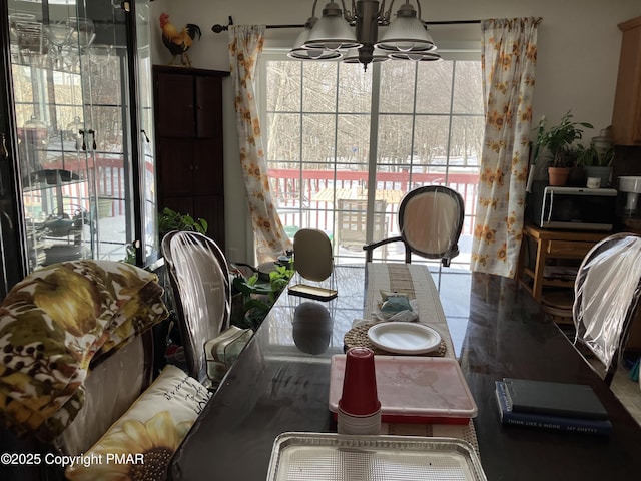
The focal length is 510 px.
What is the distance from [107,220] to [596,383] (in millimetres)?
2110

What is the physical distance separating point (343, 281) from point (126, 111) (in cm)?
137

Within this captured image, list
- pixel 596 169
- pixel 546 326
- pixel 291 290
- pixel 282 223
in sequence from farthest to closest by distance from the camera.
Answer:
pixel 282 223, pixel 596 169, pixel 291 290, pixel 546 326

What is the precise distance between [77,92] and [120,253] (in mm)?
779

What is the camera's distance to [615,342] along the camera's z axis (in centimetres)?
160

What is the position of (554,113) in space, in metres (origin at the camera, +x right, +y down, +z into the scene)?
(1.62, -0.88, 3.51)

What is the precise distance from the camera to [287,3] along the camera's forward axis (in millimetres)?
3619

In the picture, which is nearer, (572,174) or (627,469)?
(627,469)

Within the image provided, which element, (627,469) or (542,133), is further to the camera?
(542,133)

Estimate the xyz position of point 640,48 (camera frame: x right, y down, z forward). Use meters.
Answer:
(1.97, -1.18, 3.12)

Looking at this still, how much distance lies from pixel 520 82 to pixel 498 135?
0.37 metres

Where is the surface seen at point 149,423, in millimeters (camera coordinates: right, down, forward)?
(-408, 437, 1212)

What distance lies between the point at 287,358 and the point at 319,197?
262 cm

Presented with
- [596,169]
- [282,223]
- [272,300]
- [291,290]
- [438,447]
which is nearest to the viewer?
[438,447]

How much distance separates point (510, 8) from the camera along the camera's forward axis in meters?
3.43

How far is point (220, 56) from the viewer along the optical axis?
375 cm

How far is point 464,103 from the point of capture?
3635 mm

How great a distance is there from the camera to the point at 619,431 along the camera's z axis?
1.05m

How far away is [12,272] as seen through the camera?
1.67 metres

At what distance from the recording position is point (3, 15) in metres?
1.56

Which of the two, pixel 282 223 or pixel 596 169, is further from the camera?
pixel 282 223

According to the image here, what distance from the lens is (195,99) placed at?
357 cm

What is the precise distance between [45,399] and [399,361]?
0.78 metres
